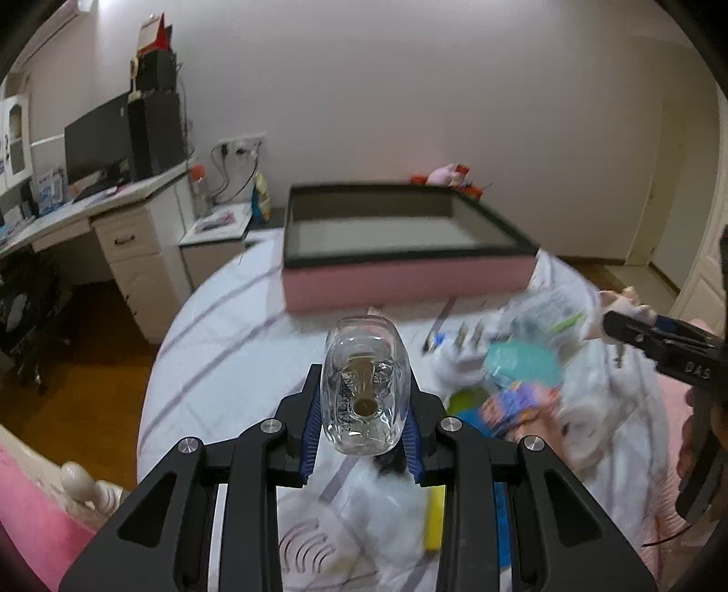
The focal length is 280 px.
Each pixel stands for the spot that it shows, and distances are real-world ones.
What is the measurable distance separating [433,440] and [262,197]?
125.5cm

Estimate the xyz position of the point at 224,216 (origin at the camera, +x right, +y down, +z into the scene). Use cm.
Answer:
(-58.0, -36.3, 109.1)

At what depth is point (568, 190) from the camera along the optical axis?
1473mm

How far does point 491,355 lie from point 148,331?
4.431 feet

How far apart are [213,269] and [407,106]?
1.167 metres

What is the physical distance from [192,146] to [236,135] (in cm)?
23.7

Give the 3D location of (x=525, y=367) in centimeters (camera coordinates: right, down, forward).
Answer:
(12.3, 4.9, 17.3)

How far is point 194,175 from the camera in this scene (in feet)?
3.359

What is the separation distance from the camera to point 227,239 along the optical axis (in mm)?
994

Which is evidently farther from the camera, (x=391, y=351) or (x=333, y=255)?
(x=333, y=255)

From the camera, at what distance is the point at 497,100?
3.595ft

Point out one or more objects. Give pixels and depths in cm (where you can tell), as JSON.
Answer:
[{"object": "teal lidded container", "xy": [523, 364], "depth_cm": 17.5}, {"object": "desk", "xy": [91, 214]}, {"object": "clear glass jar", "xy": [364, 392]}, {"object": "striped bed sheet", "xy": [219, 355], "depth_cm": 20.5}, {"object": "clear plastic case", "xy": [546, 310]}, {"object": "white plug adapter", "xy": [460, 360], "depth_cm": 15.7}]

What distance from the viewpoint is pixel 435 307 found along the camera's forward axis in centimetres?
26.8

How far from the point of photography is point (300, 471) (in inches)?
2.56

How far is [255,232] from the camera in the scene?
1.091 m

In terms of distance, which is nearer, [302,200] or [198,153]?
[302,200]

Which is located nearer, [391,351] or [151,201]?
[391,351]

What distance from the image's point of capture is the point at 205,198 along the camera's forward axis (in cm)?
112.3
